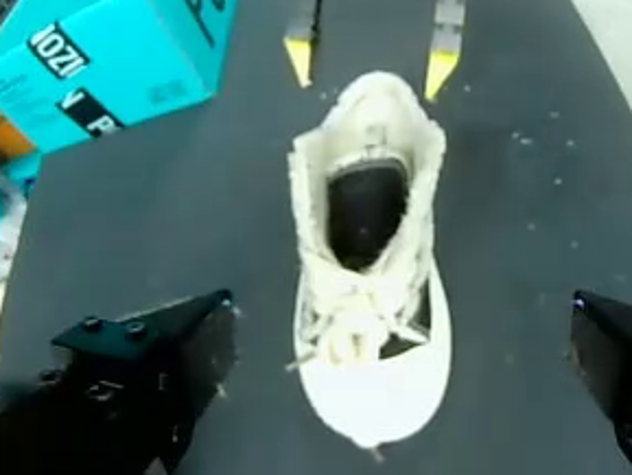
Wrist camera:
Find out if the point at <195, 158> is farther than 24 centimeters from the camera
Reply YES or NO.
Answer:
YES
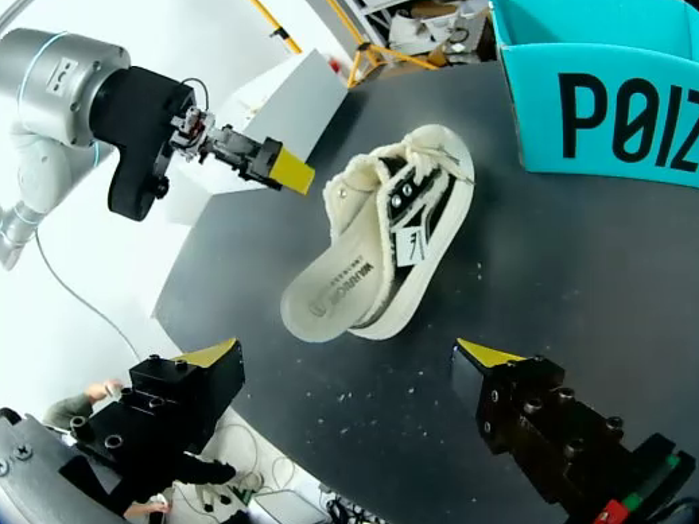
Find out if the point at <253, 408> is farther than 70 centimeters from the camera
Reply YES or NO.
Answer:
NO
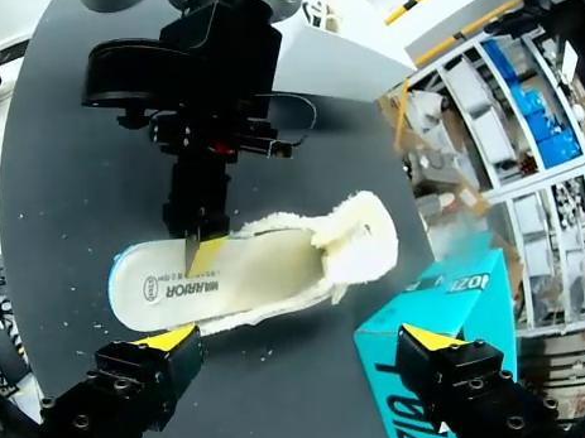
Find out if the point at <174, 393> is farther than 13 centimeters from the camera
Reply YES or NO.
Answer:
NO
